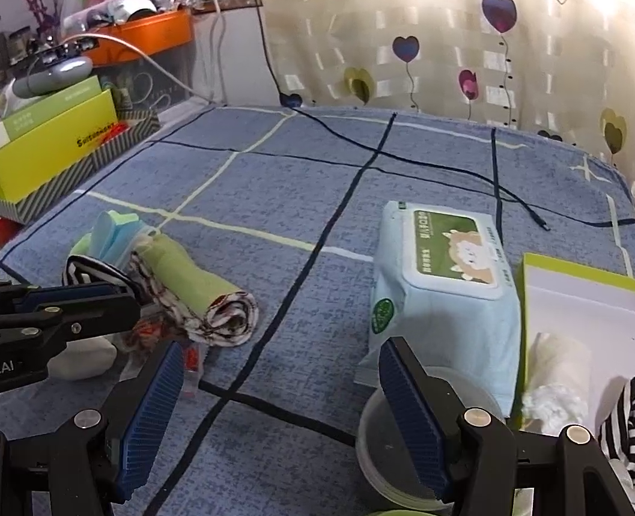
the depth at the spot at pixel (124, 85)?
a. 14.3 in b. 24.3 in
b. 24.3 in
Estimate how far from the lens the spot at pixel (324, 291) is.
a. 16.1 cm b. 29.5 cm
b. 29.5 cm
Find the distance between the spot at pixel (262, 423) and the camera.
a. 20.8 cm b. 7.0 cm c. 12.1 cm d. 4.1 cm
a. 20.8 cm
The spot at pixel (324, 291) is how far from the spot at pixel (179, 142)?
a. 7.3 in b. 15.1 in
b. 15.1 in
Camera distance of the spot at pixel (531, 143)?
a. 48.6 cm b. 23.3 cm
a. 48.6 cm
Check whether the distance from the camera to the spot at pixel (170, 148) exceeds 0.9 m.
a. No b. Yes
a. No
